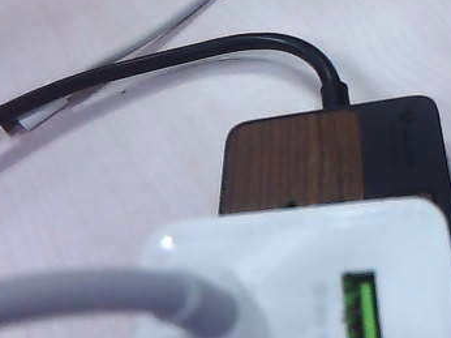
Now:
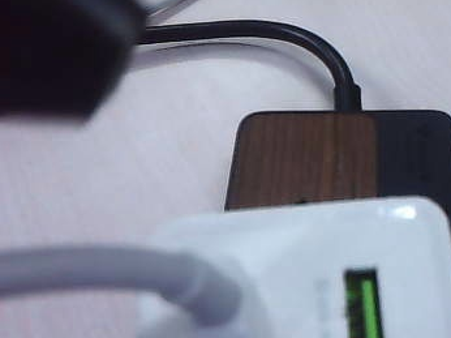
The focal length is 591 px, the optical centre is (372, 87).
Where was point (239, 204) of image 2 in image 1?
[231, 211]
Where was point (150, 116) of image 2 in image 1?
[154, 141]
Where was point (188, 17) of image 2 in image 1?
[180, 41]
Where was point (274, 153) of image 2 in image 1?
[261, 159]
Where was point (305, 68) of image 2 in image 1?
[296, 73]
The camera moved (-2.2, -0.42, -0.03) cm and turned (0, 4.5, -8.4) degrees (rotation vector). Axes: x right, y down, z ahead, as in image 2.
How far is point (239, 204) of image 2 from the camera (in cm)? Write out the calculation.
In image 1: (231, 211)
Lens distortion: small
With the camera's turn undone = (231, 211) rotated by (0, -4.5, 8.4) degrees = (164, 188)
Shift in x = 164 − 239 = -75 px
Pixels from centre = 164 − 372 = -208 px
Depth = (focal length × move right − pixels from centre × move ahead) / shift = (591 × (-2.2) − (-208) × (-0.03)) / (-75) = (-1300.2 − 6.24) / (-75) = -1306.44 / (-75) = 17.4 cm
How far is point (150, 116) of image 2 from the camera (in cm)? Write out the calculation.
In image 1: (154, 141)
Lens distortion: small
With the camera's turn undone = (154, 141) rotated by (0, -4.5, 8.4) degrees = (94, 106)
Shift in x = 94 − 150 = -56 px
Pixels from centre = 94 − 372 = -278 px
Depth = (focal length × move right − pixels from centre × move ahead) / shift = (591 × (-2.2) − (-278) × (-0.03)) / (-56) = (-1300.2 − 8.34) / (-56) = -1308.54 / (-56) = 23.4 cm
